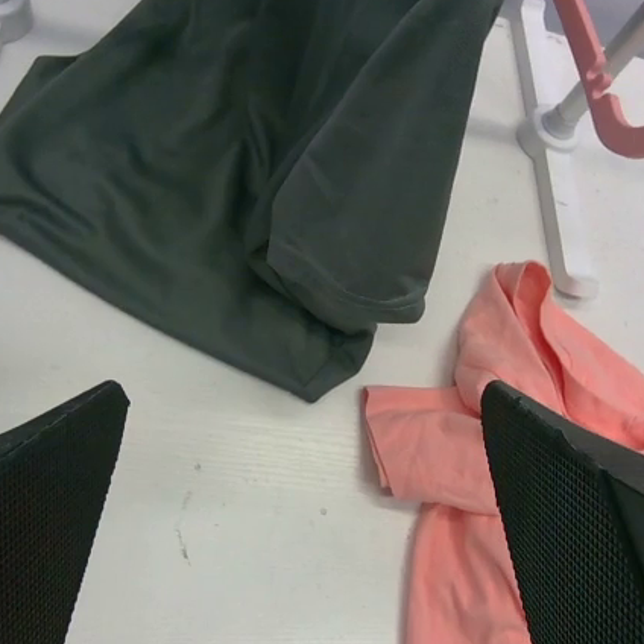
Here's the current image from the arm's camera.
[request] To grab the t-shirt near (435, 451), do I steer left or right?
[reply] right
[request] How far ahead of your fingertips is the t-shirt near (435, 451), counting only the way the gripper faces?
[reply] approx. 13.1 cm
